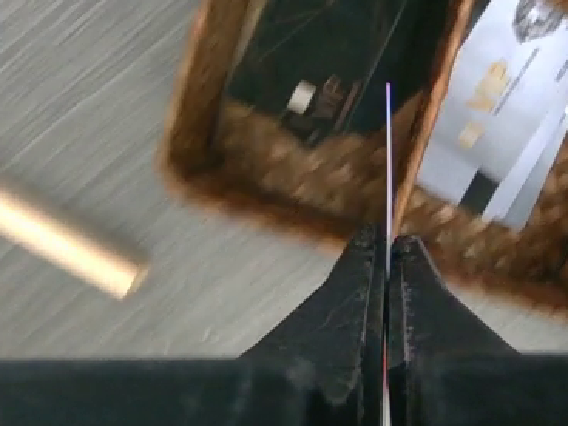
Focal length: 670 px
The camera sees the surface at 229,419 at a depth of 0.034 metres.
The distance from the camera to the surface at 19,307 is 0.375 metres.
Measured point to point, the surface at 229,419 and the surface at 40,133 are 0.352 metres apart.
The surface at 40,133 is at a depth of 0.362 metres.
